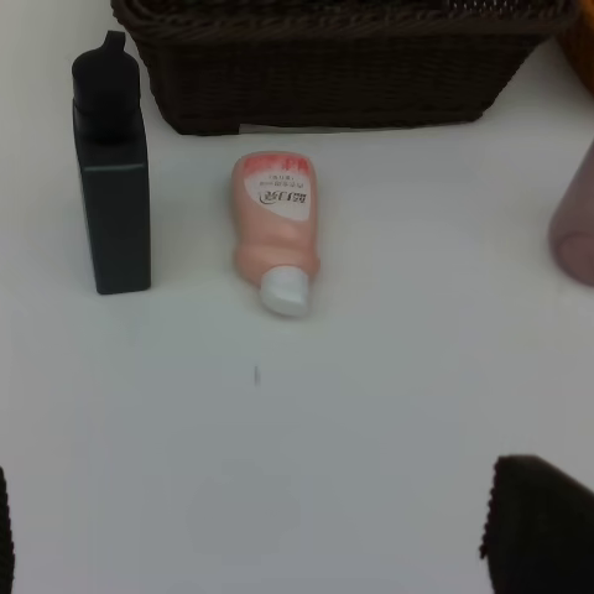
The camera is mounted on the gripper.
How much further along its pointing direction must the tool tip go to reach the level of the bottle at [113, 186]?
(a) 1175 mm (b) 2468 mm (c) 266 mm (d) 559 mm
(c) 266 mm
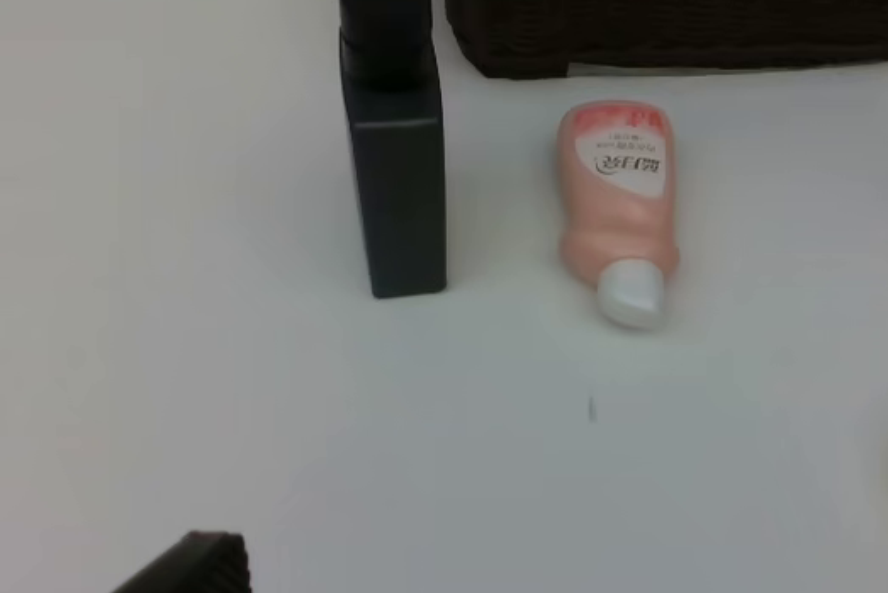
How much further along its pointing direction must the tool tip go to reach the level of the pink tube at [618, 208]?
(a) 324 mm (b) 191 mm
(a) 324 mm
